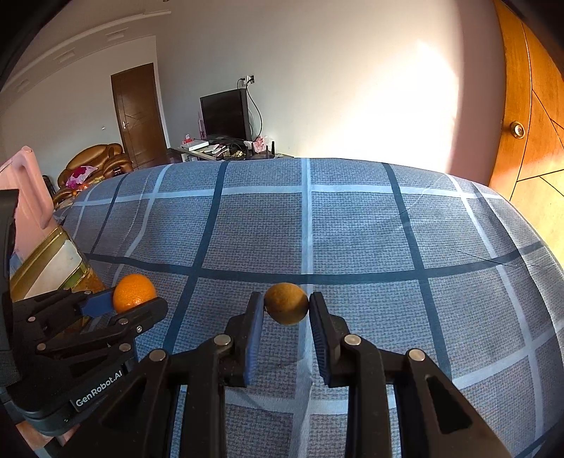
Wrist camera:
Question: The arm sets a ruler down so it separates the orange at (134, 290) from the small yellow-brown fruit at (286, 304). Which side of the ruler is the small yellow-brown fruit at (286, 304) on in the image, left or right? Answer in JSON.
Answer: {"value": "right"}

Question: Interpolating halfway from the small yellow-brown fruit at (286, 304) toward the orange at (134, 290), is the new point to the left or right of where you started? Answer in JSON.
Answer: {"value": "left"}

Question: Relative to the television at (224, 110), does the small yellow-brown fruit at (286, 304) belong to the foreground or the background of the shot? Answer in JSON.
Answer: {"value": "the foreground"}

